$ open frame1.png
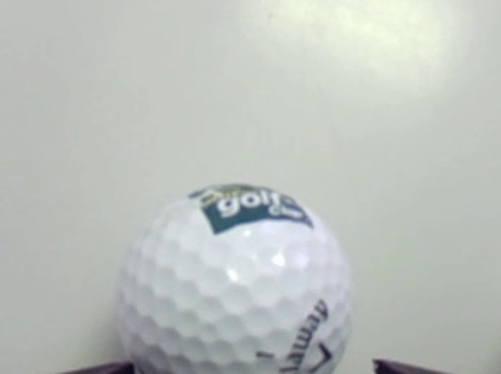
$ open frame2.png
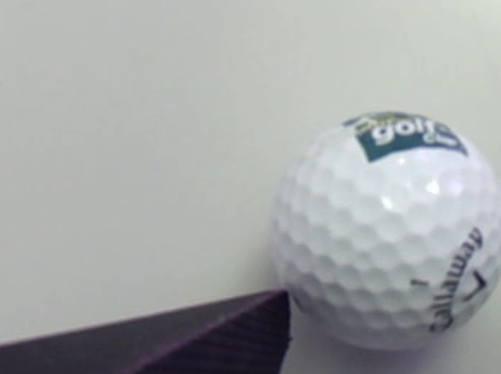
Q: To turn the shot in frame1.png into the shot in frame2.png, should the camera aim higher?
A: no
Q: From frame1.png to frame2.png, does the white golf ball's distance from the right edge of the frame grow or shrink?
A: shrink
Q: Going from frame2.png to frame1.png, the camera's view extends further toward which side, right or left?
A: right
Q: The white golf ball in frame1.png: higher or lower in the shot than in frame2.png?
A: lower
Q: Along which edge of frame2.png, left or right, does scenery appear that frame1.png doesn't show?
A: left
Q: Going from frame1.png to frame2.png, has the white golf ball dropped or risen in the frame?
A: risen
